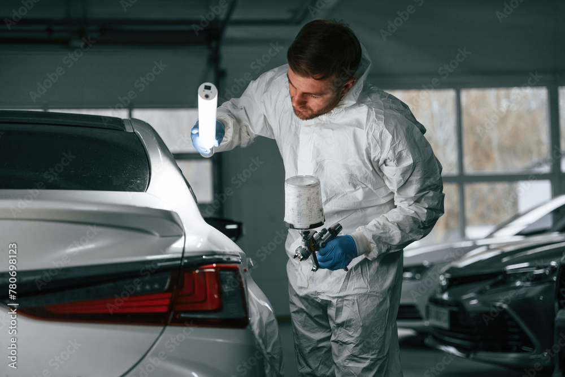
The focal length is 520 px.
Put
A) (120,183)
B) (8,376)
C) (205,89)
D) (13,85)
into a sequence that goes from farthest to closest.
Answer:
(13,85) → (205,89) → (120,183) → (8,376)

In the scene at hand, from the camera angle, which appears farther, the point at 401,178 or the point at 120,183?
the point at 401,178

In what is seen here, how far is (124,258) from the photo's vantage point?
0.97m

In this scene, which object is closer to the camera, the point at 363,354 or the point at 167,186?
the point at 167,186

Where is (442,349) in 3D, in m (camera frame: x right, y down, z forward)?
(0.95, 0.96, 3.07)

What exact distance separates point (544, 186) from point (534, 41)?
1.72m

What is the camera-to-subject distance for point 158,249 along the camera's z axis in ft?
3.28

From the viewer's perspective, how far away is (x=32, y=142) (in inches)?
50.4

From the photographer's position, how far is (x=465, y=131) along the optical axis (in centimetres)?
605

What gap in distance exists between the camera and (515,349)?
2.73 meters

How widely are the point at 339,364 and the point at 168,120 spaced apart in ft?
15.4

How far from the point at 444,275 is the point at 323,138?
1.87 meters

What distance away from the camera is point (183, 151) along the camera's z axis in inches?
233

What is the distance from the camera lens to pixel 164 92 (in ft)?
19.1

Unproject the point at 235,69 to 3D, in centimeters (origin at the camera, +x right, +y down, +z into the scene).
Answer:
(-53, -133, 579)

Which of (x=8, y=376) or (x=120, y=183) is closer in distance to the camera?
(x=8, y=376)

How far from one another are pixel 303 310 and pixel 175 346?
31.7 inches

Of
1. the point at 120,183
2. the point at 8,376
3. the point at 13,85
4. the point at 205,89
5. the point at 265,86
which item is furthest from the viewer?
the point at 13,85

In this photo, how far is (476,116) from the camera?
609 cm

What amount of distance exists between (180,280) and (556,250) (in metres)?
2.48

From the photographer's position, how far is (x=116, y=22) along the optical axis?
5742 millimetres

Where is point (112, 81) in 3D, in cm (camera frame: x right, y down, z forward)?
(-188, -118, 573)

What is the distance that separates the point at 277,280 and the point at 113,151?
178 inches
